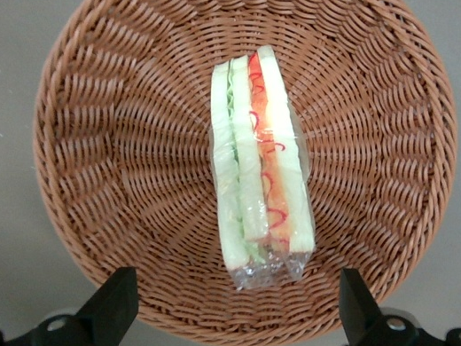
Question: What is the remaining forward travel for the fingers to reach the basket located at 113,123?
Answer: Approximately 0.126 metres.

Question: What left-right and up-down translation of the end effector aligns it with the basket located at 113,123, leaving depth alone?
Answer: I'd say 0.110 metres left and 0.065 metres up.

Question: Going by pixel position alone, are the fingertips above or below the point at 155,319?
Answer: The fingertips appear above the point at 155,319 in the image.

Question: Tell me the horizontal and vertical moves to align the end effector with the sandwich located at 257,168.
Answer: Needs 0.007 metres right and 0.045 metres up to point at the sandwich located at 257,168.

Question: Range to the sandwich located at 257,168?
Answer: I'd say 0.190 metres.

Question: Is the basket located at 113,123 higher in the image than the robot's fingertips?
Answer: Yes.

